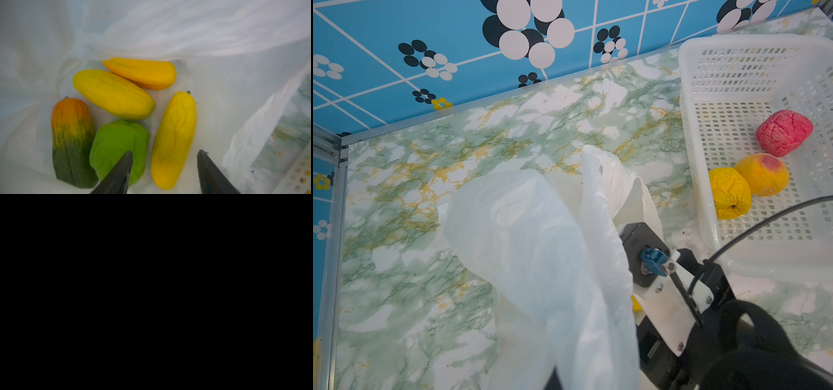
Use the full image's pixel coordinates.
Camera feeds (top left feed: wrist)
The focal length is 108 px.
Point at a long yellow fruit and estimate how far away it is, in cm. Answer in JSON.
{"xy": [175, 139], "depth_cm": 13.4}
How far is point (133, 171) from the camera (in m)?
0.125
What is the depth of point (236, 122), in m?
0.173
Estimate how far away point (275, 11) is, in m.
0.211
